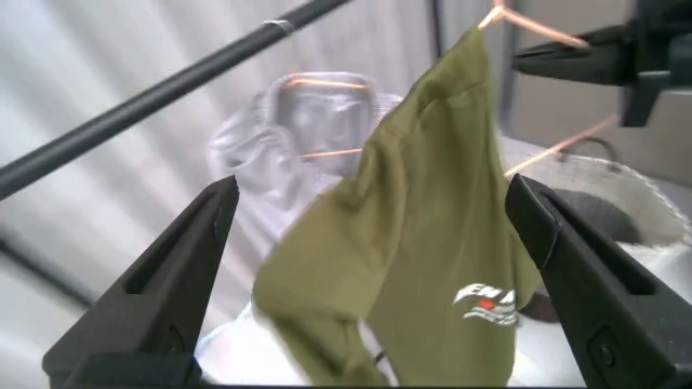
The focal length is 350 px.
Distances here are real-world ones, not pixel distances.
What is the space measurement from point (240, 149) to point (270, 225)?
0.17m

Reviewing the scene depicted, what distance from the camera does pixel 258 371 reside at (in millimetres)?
1311

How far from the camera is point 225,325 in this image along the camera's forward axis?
58.19 inches

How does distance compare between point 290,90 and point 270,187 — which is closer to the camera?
point 290,90

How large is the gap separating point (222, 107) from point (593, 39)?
0.97m

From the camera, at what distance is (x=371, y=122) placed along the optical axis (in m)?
0.52

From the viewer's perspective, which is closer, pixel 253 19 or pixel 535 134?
pixel 253 19

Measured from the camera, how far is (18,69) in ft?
2.46

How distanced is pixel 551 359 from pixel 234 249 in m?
1.12

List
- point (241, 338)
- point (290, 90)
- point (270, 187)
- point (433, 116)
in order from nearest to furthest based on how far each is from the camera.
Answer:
point (433, 116)
point (290, 90)
point (270, 187)
point (241, 338)

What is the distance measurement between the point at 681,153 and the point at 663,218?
28.53 inches

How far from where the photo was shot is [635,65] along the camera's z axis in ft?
0.83

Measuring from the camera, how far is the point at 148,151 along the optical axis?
977 mm

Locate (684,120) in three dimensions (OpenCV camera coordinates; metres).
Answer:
(1.258, -0.292, 1.286)

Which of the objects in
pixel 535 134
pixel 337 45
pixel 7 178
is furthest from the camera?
pixel 535 134

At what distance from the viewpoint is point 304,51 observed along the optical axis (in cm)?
114.3

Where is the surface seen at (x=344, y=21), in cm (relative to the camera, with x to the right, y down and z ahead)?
(-0.1, -60.9, 119.4)

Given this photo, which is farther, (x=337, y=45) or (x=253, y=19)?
(x=337, y=45)

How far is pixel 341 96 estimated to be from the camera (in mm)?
519

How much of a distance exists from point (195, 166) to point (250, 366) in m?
0.79

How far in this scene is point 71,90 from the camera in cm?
81.7

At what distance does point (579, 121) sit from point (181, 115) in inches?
64.45

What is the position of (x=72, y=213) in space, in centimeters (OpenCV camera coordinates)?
(-72.3, 3.9, 92.2)
